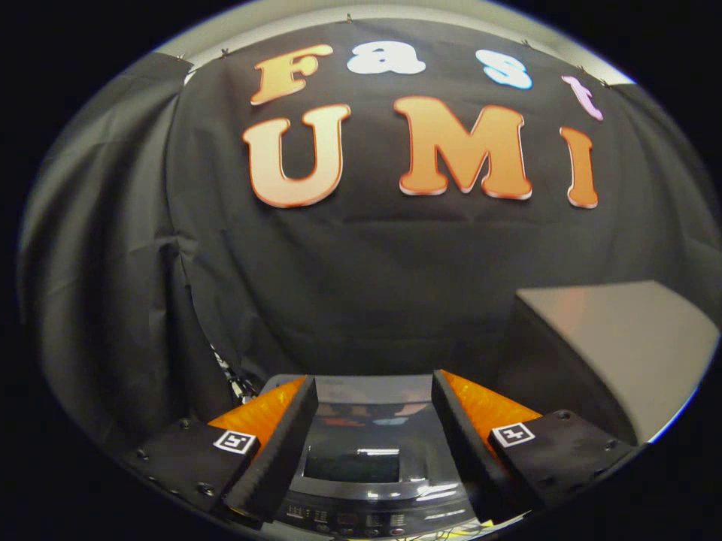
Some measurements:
**Question:** How far back from the lens is the surface at x=416, y=342? Use a full sentence.
**Answer:** The surface at x=416, y=342 has a depth from the camera of 27.5 inches.

**Question:** How far is it from the surface at x=421, y=131 over to the surface at x=306, y=162? Use a full sentence.
**Answer:** Going straight from the surface at x=421, y=131 to the surface at x=306, y=162 covers 12.4 inches.

**Question:** the depth at the surface at x=183, y=192? Use a full sentence.
**Answer:** Along the camera's viewing axis, the surface at x=183, y=192 is 23.7 inches out.

**Question:** So which is further, the surface at x=502, y=308 or the surface at x=292, y=331? Use a full sentence.
**Answer:** Depth comparison of the surface at x=502, y=308 and the surface at x=292, y=331: the farther is the surface at x=292, y=331.

**Question:** how far is the surface at x=416, y=342 from the surface at x=292, y=331 in real life
Use a full sentence.
**Answer:** A string stretched from the surface at x=292, y=331 to the surface at x=416, y=342 would measure 15.8 inches.

**Question:** Looking at this photo, what's the depth of the surface at x=428, y=341? Use a full sentence.
**Answer:** The image puts the surface at x=428, y=341 at a depth of 27.2 inches.

**Question:** depth from camera for the surface at x=306, y=162
Use a full sentence.
**Answer:** The surface at x=306, y=162 appears at a camera distance of 22.7 inches.

